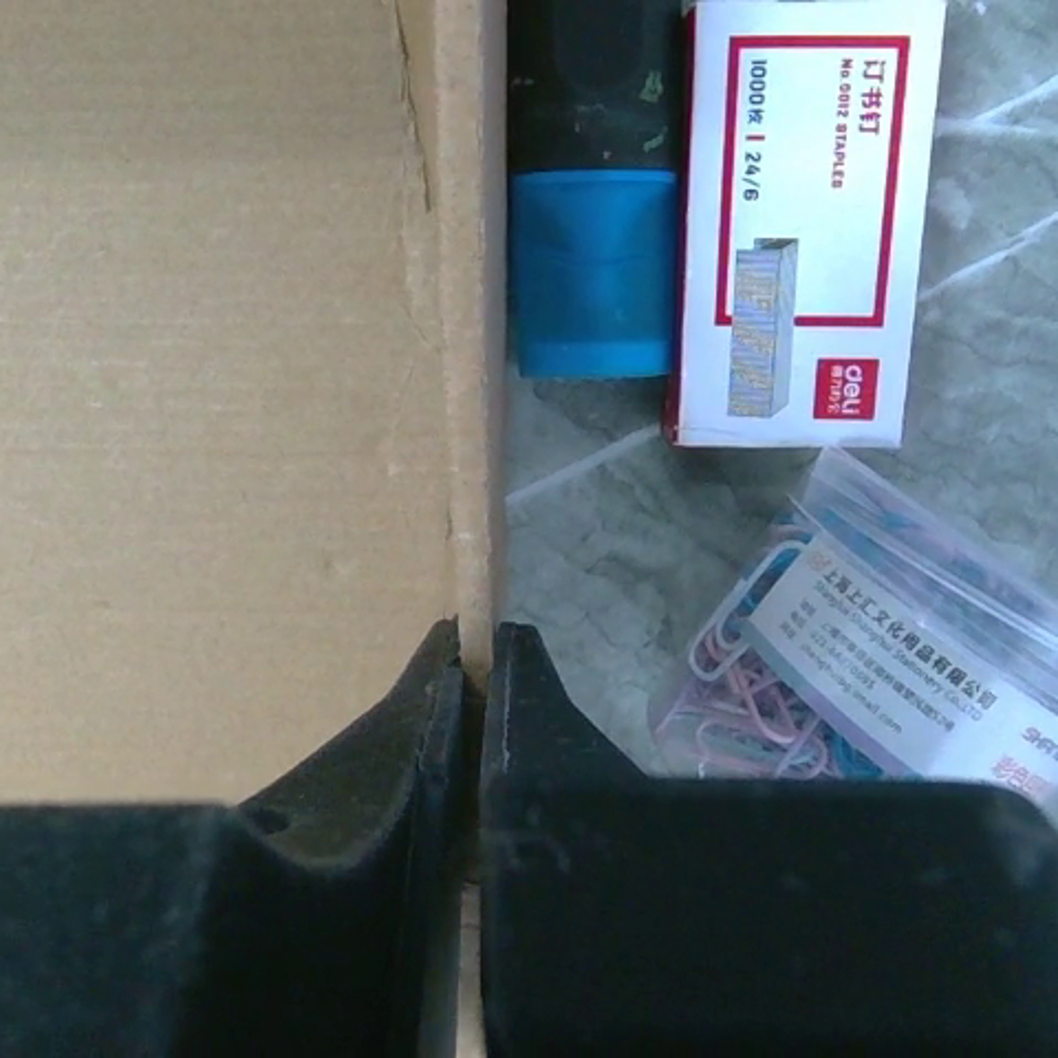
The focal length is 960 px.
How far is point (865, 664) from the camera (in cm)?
13.2
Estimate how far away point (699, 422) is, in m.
0.159
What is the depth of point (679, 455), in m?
0.175
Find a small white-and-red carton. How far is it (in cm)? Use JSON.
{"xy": [812, 71], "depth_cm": 14.4}
